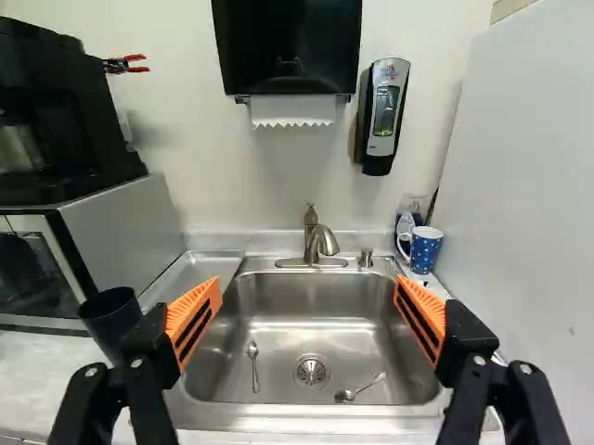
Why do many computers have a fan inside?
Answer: The fan moves air over the hot parts to keep them from overheating.
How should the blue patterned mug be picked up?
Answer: Grip it gently by its handle or around its body and keep it upright in case there is liquid inside.
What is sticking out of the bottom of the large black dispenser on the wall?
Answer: A white paper towel
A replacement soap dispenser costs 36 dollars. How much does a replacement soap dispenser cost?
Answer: 36 dollars
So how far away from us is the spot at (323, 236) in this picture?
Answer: Roughly 0.565 meters.
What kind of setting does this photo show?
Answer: A sink and counter area
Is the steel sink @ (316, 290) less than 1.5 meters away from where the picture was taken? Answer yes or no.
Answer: Yes.
